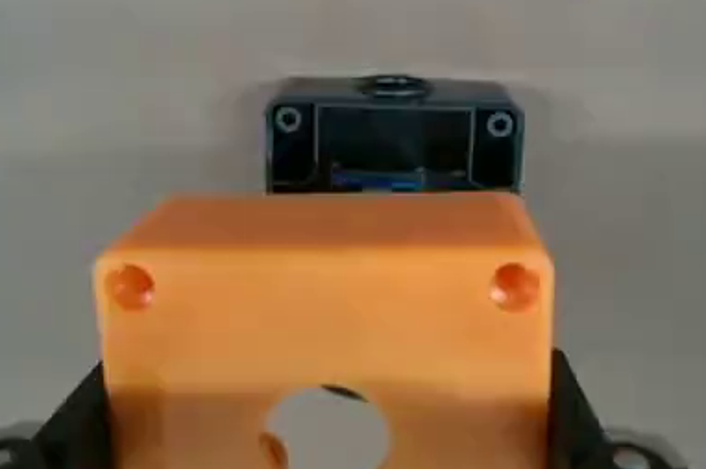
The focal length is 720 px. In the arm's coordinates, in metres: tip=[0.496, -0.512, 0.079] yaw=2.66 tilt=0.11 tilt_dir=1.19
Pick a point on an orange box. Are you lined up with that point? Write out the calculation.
Orange box: at (239, 301)
Going straight down, the gripper lands at: (342, 364)
Error right in the image ≈ -0.015 m
Error up in the image ≈ 0.031 m
Image right, in the arm's axes = (cos(yaw), sin(yaw)) = (cos(2.66), sin(2.66)) = (-0.886, 0.463)
Image up, in the arm's axes = (-sin(yaw), cos(yaw)) = (-0.463, -0.886)
Move = error right × image right + error up × image up = -0.015 × (-0.886, 0.463) + 0.031 × (-0.463, -0.886) = (-0.001, -0.034) m
Goal = tip + move = (0.496, -0.512) + (-0.001, -0.034) = (0.495, -0.546) m
Length of the move = √((-0.001)² + (-0.034)²) = 0.034 m
Lined up (within 0.02 m)? 0.034 ≥ 0.02, so no
